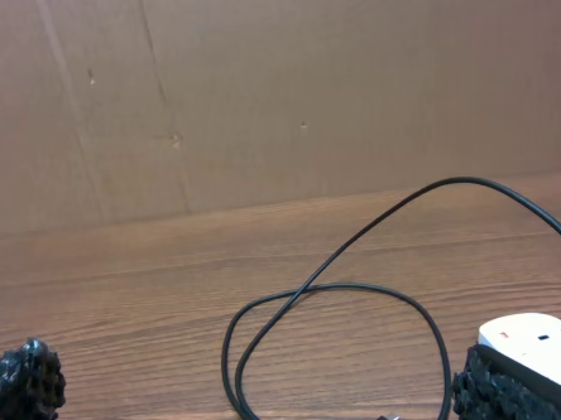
Q: Taking depth into account, what's the distance between the surface at <188, 236> and the surface at <427, 149> (cm)?
A: 36.7 centimeters
Q: Taking depth into account, what's the distance between the surface at <4, 145> and the surface at <476, 82> (cm)?
A: 70.2 centimeters
Q: Taking depth into account, what's the distance between the surface at <350, 361> and the surface at <161, 332> (cm)?
A: 18.6 centimeters
Q: how far past the surface at <161, 332> is the surface at <476, 82>, depth-wise
[cm]
A: 16.5 centimeters
